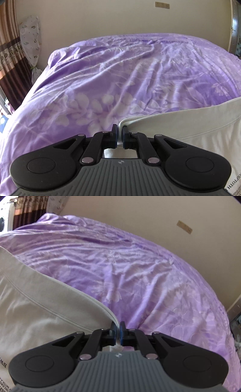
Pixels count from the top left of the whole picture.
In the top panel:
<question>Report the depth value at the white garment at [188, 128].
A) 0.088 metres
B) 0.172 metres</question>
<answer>B)</answer>
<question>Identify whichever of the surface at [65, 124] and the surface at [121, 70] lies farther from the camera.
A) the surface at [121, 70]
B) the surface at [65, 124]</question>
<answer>A)</answer>
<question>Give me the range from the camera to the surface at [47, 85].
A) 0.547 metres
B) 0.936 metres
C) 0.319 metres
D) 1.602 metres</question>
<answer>C)</answer>
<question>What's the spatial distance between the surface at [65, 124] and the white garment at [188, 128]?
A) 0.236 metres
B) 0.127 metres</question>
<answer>A)</answer>
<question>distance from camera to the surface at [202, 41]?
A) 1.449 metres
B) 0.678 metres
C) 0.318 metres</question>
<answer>B)</answer>
